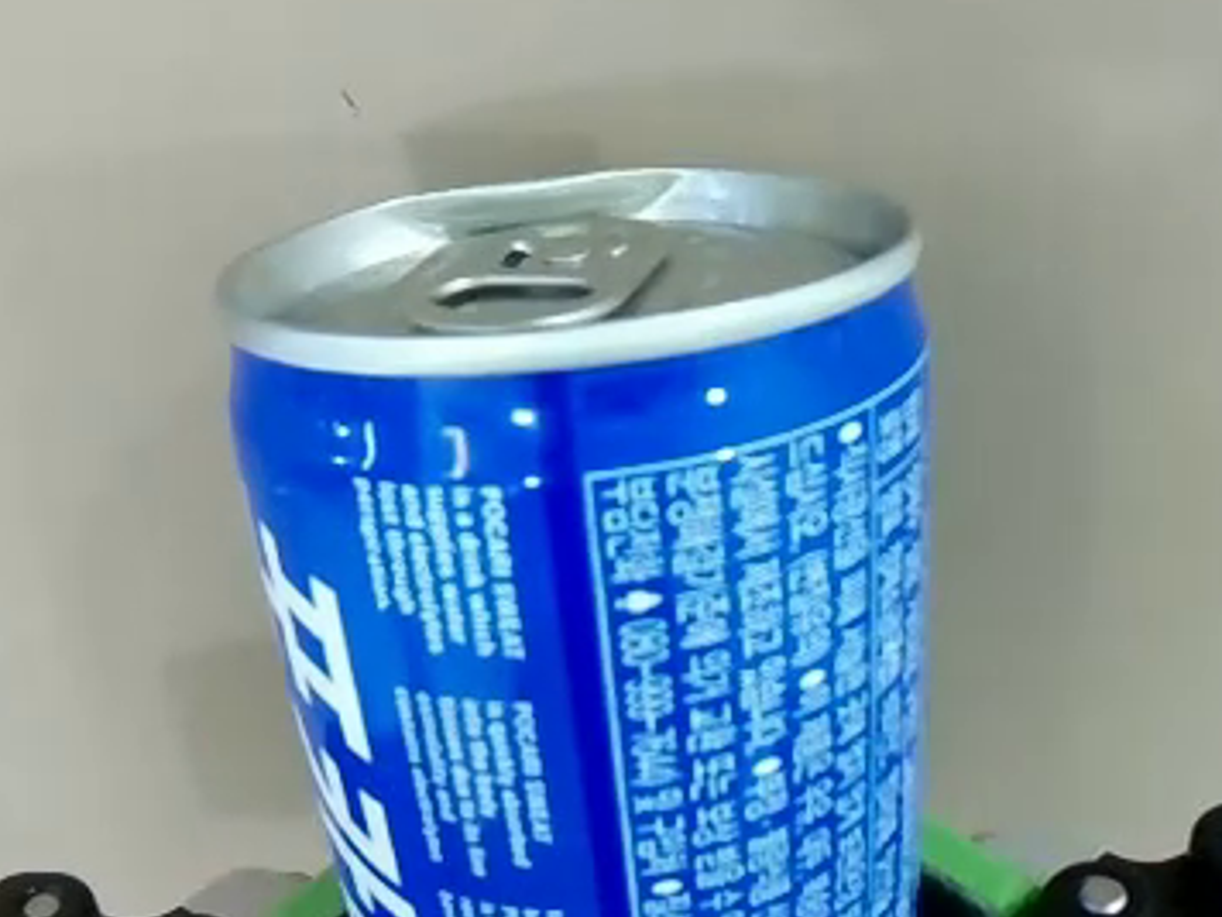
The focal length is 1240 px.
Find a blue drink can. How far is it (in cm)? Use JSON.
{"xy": [581, 437], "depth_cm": 7.3}
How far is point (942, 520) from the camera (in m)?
0.142
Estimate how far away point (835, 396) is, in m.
0.078
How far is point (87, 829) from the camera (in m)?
0.163
